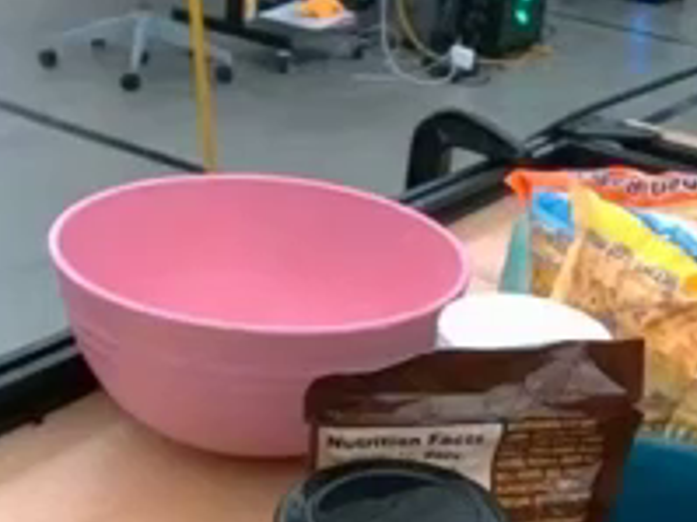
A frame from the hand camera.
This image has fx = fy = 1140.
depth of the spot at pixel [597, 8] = 6.0m
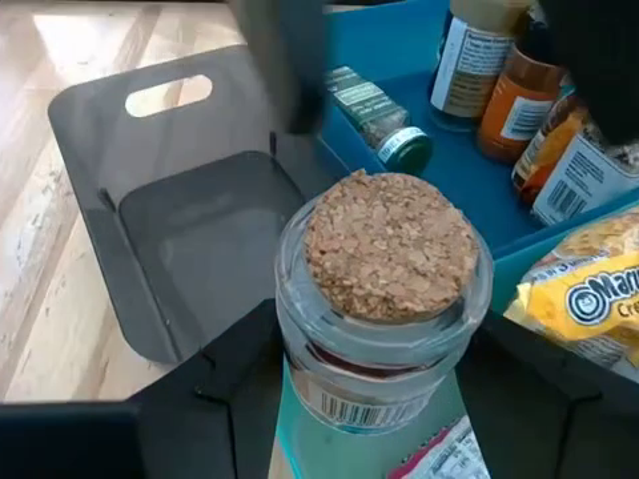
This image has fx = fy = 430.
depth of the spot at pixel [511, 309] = 0.2m
